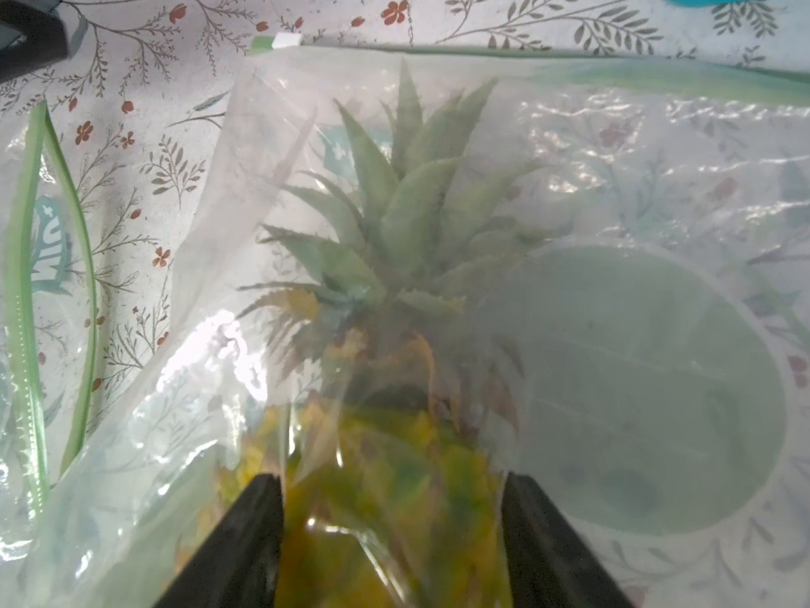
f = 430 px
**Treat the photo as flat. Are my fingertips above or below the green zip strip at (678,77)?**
below

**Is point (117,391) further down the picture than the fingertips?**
no

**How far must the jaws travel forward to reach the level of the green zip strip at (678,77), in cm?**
15

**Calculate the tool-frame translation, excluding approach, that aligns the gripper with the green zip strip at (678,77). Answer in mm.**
127 to the right, 69 up

